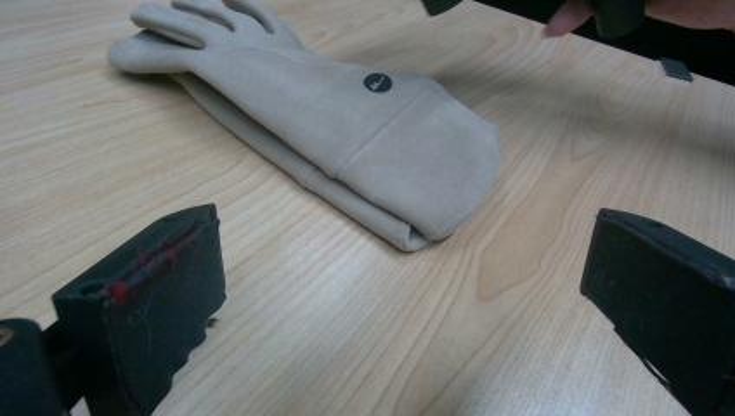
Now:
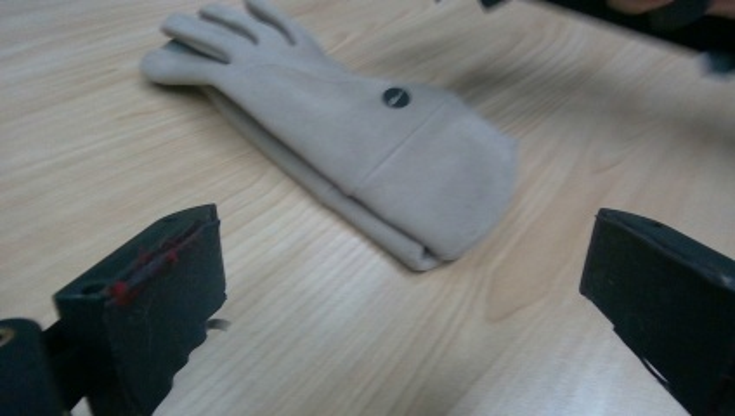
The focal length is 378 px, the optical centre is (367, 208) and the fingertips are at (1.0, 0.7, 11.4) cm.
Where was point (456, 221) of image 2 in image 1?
[444, 200]
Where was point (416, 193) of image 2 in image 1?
[402, 173]
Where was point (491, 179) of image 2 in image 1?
[477, 160]
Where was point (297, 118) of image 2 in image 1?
[277, 101]
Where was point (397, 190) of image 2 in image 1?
[382, 171]
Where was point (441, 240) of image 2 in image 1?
[428, 218]
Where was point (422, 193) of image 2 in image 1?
[407, 173]
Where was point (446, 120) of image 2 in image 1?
[428, 104]
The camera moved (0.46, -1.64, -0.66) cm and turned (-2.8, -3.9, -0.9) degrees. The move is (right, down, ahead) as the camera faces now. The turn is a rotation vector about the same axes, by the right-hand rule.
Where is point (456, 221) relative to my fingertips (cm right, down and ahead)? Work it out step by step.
In image 1: (444, 200)
Lens distortion: small
Corrected for the turn = (444, 200) rotated by (2.8, 3.9, 0.9) degrees = (472, 183)
Parallax in y = 183 - 221 = -38 px
Pixels from centre = 183 - 208 = -25 px
Depth = (focal length * move down - pixels from centre * move ahead) / parallax = (378 * (-1.64) - (-25) * (-0.66)) / (-38) = (-619.92 - 16.5) / (-38) = -636.42 / (-38) = 16.7 cm
Right of the camera = (x - centre x) * depth / focal length = (456 - 367) * 16.7 / 378 = 3.9 cm
Down from the camera = (y - centre y) * depth / focal length = (221 - 208) * 16.7 / 378 = 0.6 cm
Offset = (right, down, depth) - fingertips = (3.9, 0.6, 16.7) - (1.0, 0.7, 11.4) = (2.9, -0.1, 5.3) cm
Between the fingers? no
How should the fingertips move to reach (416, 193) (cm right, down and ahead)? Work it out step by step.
In image 1: (402, 173)
Lens distortion: small
Corrected for the turn = (402, 173) rotated by (2.8, 3.9, 0.9) degrees = (429, 155)
Parallax in y = 155 - 193 = -38 px
Pixels from centre = 155 - 208 = -53 px
Depth = (focal length * move down - pixels from centre * move ahead) / parallax = (378 * (-1.64) - (-53) * (-0.66)) / (-38) = (-619.92 - 34.98) / (-38) = -654.9 / (-38) = 17.2 cm
Right of the camera = (x - centre x) * depth / focal length = (416 - 367) * 17.2 / 378 = 2.2 cm
Down from the camera = (y - centre y) * depth / focal length = (193 - 208) * 17.2 / 378 = -0.7 cm
Offset = (right, down, depth) - fingertips = (2.2, -0.7, 17.2) - (1.0, 0.7, 11.4) = (1.2, -1.4, 5.8) cm
Between the fingers? no
